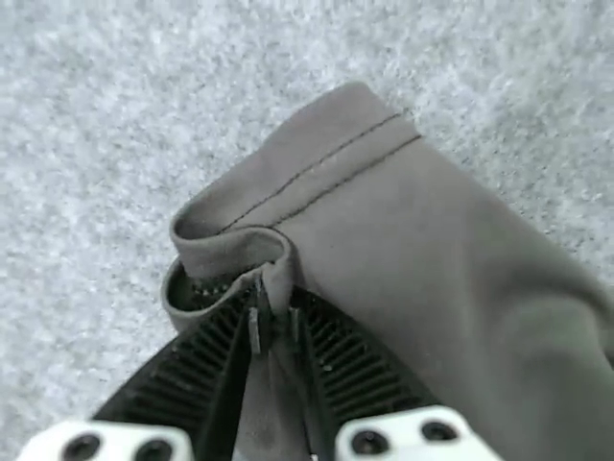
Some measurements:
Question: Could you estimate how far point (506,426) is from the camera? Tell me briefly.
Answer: Estimated at 13.0 cm.

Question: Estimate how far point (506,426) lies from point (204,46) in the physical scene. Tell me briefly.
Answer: Best guess: 13.6 cm.

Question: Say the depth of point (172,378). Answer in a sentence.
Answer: Point (172,378) sits about 8.8 cm away.

